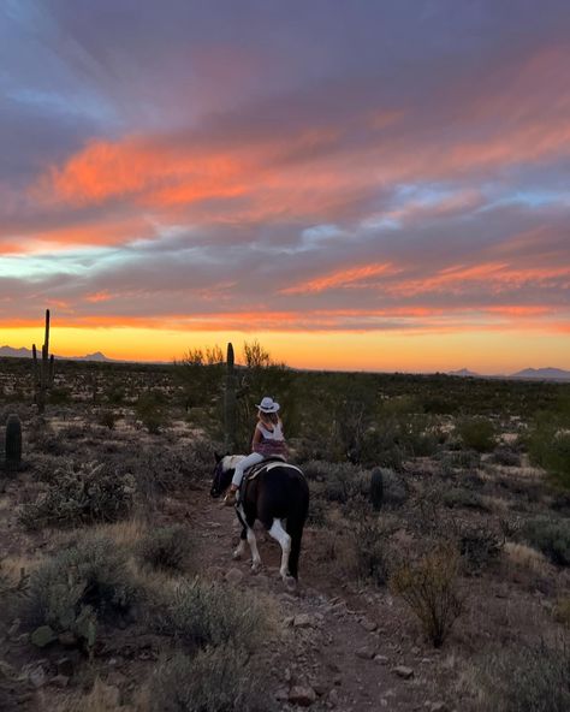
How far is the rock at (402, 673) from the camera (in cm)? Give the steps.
Edge pixels: (392, 668), (413, 676)
Physical span ≈ 21.1 cm
Apparent span = sqrt((413 - 392)^2 + (676 - 668)^2) = 22 px
Focal length ≈ 590 px
Depth = focal length * physical span / apparent span = 590 * 21.1 / 22 = 565.9 cm
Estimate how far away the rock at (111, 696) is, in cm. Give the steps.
Edge pixels: (109, 685), (111, 711)
Physical span ≈ 21.0 cm
Apparent span = sqrt((111 - 109)^2 + (711 - 685)^2) = 26 px
Depth = focal length * physical span / apparent span = 590 * 21.0 / 26 = 476.5 cm
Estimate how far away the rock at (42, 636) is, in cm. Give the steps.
Edge pixels: (32, 644), (52, 629)
Physical span ≈ 22.6 cm
Apparent span = sqrt((52 - 32)^2 + (644 - 629)^2) = 25 px
Depth = focal length * physical span / apparent span = 590 * 22.6 / 25 = 533.4 cm
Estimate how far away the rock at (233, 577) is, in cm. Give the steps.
Edge pixels: (224, 576), (243, 576)
Physical span ≈ 27.0 cm
Apparent span = 243 - 224 = 19 px
Depth = focal length * physical span / apparent span = 590 * 27.0 / 19 = 838.4 cm
